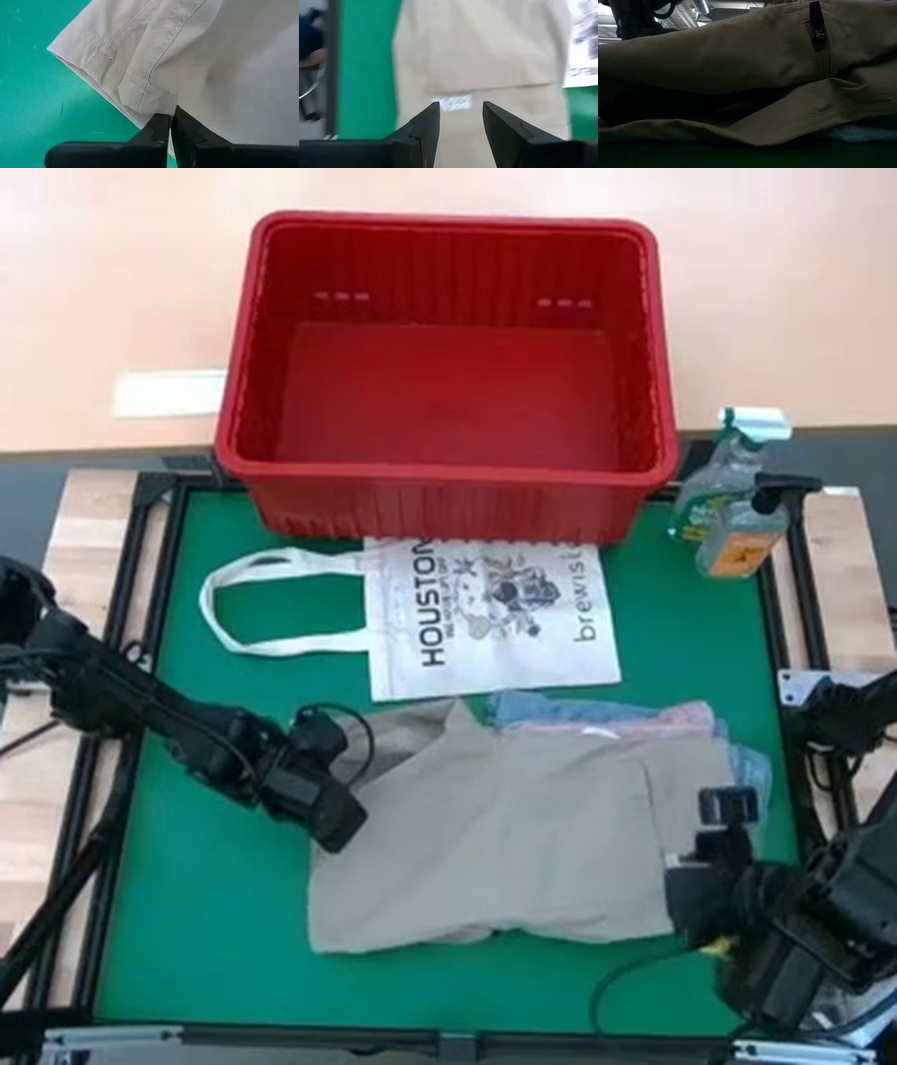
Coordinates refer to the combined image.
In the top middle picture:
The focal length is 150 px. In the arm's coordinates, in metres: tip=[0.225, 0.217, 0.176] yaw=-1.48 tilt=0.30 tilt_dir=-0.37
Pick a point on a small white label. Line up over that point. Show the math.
Small white label: pixel (452, 102)
Spot straight below the gripper: (440, 85)
Gap right in the image ≈ 0.023 m
Gap up in the image ≈ -0.034 m
Image right, in the arm's axes = (cos(yaw), sin(yaw)) = (cos(-1.48), sin(-1.48)) = (0.091, -0.996)
Image up, in the arm's axes = (-sin(yaw), cos(yaw)) = (0.996, 0.091)
Move = gap right × image right + gap up × image up = 0.023 × (0.091, -0.996) + (-0.034) × (0.996, 0.091) = (-0.032, -0.026) m
Goal = tip + move = (0.225, 0.217) + (-0.032, -0.026) = (0.193, 0.191) m
Distance to move = √((-0.032)² + (-0.026)²) = 0.041 m
Lined up before moving (within 0.02 m)? 0.041 ≥ 0.02, so no
